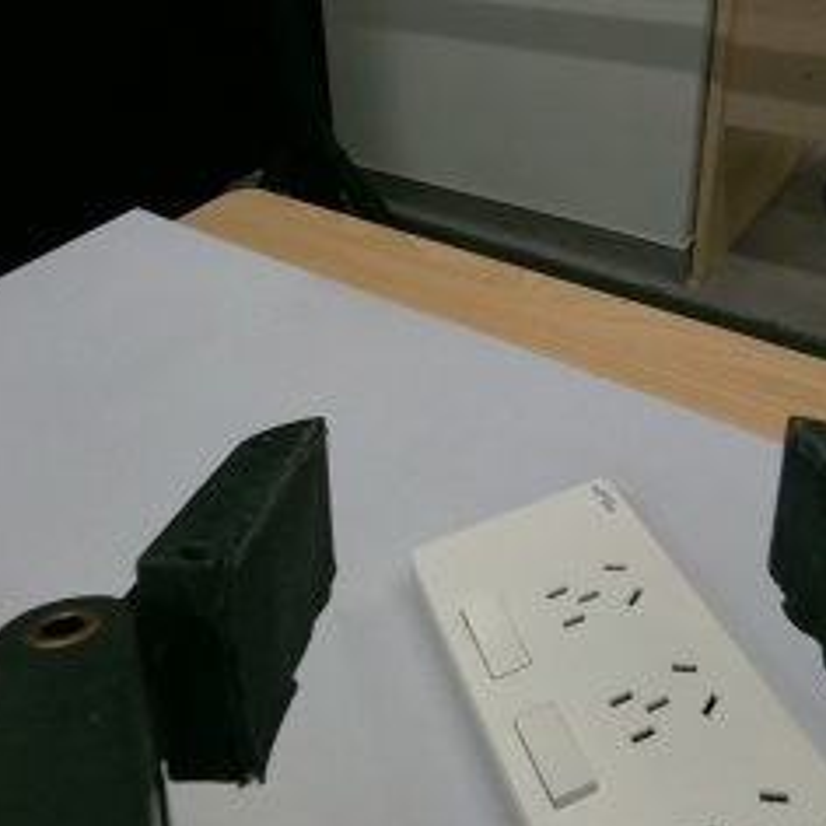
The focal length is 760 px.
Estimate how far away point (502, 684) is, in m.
0.242
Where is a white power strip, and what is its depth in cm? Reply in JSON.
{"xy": [645, 743], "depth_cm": 22.3}
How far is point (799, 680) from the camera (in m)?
0.260
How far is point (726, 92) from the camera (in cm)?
130.9
